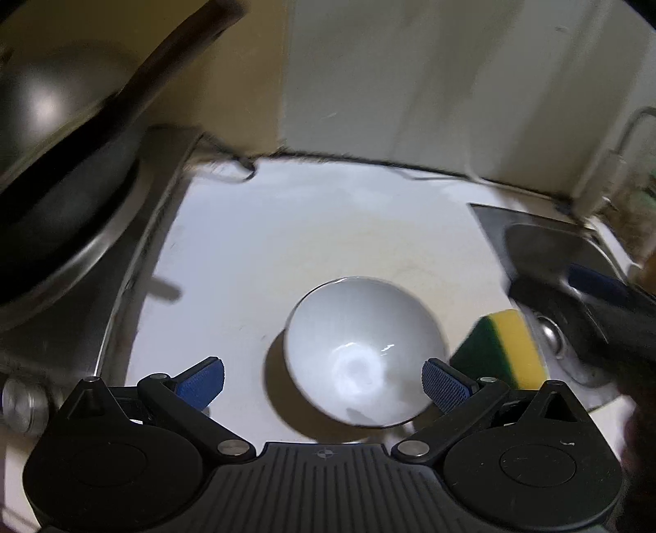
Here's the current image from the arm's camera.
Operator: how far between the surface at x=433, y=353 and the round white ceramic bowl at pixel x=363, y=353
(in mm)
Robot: 59 mm.
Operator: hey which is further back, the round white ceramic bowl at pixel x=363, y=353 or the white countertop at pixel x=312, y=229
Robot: The white countertop.
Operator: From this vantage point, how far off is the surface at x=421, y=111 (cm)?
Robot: 37.4 cm.
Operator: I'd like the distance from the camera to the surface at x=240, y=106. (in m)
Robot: 0.349 m.
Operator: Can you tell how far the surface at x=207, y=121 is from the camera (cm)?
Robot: 36.0 cm.
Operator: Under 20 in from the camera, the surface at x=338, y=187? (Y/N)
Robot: Y.
